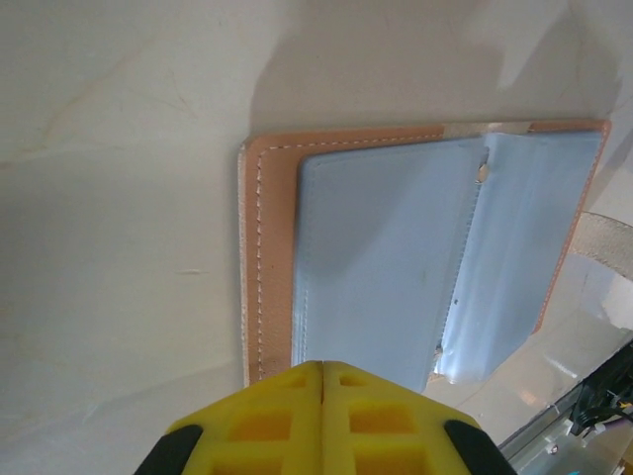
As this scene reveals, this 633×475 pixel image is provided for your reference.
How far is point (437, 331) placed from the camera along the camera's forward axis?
0.138m

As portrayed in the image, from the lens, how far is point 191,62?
0.223 feet

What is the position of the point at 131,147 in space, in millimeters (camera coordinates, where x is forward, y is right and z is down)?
(68, -33, -16)

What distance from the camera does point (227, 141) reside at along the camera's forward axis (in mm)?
77

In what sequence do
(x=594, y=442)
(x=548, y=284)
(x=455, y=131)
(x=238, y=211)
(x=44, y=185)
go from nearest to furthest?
(x=44, y=185) → (x=238, y=211) → (x=455, y=131) → (x=548, y=284) → (x=594, y=442)

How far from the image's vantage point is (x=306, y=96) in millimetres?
83

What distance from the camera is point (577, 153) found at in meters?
0.141

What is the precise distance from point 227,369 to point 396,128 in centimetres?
7.5

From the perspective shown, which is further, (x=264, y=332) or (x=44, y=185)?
(x=264, y=332)

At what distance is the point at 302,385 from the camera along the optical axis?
8.0 cm

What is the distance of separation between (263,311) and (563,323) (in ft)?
0.714

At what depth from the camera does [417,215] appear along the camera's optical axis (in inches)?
4.19

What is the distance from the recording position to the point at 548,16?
116 mm

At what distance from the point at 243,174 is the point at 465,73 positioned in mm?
70

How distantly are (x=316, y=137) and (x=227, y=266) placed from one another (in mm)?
35

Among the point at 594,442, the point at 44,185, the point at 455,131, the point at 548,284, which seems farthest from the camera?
the point at 594,442

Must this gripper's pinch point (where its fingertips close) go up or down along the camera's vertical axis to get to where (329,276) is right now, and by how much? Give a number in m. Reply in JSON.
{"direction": "up", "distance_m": 0.025}

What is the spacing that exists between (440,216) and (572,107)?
80 millimetres

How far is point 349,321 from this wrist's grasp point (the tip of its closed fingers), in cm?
2.0

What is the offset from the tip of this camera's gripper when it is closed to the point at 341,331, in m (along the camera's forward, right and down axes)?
(0.014, 0.005, -0.009)

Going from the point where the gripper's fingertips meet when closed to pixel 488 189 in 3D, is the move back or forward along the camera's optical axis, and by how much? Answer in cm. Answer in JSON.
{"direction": "forward", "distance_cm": 3.0}

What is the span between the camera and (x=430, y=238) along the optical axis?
11.3cm

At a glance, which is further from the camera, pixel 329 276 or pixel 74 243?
pixel 329 276

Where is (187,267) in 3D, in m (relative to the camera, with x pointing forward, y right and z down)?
(0.083, -0.028, 0.007)

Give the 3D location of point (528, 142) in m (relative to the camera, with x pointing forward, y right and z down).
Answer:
(0.121, 0.066, -0.029)

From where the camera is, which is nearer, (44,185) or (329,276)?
(44,185)
